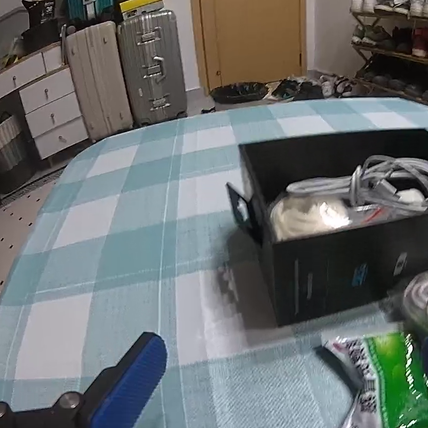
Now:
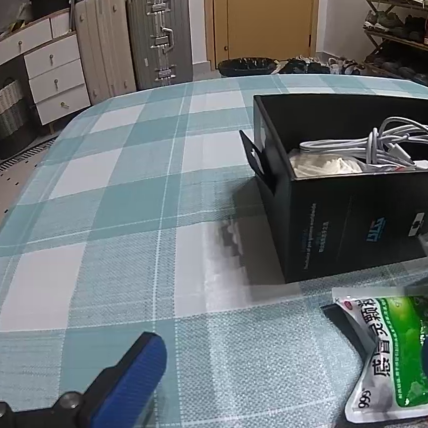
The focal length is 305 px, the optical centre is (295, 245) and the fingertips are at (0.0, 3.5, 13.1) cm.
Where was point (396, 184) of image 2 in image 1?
[375, 231]
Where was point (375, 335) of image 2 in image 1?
[361, 375]
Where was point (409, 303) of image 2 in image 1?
[396, 339]
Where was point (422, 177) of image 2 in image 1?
[399, 223]
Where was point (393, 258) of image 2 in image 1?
[381, 296]
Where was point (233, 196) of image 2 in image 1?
[227, 242]
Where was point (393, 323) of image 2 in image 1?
[380, 361]
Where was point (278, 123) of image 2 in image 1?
[261, 173]
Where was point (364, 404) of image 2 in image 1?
out of view
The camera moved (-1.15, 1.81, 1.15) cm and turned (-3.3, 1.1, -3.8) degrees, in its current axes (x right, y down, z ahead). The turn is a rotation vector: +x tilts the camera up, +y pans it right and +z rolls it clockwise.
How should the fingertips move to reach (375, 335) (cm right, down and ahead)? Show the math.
Same point in image 1: (361, 375)
Lens distortion: noticeable, but triangulation still works here
With the camera's turn undone = (361, 375) rotated by (3.3, -1.1, 3.8) degrees = (346, 358)
Disparity in x = 346 - 375 = -29 px
Pixels from centre = 346 - 295 = 51 px
Depth = (focal length × move right - pixels from centre × move ahead) / disparity = (305 × (-1.15) - 51 × 1.15) / (-29) = (-350.75 - 58.65) / (-29) = -409.4 / (-29) = 14.1 cm
Right of the camera ≈ 3.9 cm
Down from the camera ≈ 4.4 cm
Offset = (right, down, depth) - fingertips = (3.9, 4.4, 14.1) - (0.0, 3.5, 13.1) = (3.9, 0.9, 1.0) cm
Between the fingers? maybe
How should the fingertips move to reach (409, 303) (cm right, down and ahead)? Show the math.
Same point in image 1: (396, 339)
Lens distortion: noticeable, but triangulation still works here
With the camera's turn undone = (396, 339) rotated by (3.3, -1.1, 3.8) degrees = (382, 326)
Disparity in x = 382 - 409 = -27 px
Pixels from centre = 382 - 295 = 87 px
Depth = (focal length × move right - pixels from centre × move ahead) / disparity = (305 × (-1.15) - 87 × 1.15) / (-27) = (-350.75 - 100.05) / (-27) = -450.8 / (-27) = 16.7 cm
Right of the camera ≈ 6.7 cm
Down from the camera ≈ 3.4 cm
Offset = (right, down, depth) - fingertips = (6.7, 3.4, 16.7) - (0.0, 3.5, 13.1) = (6.7, -0.1, 3.6) cm
Between the fingers? no
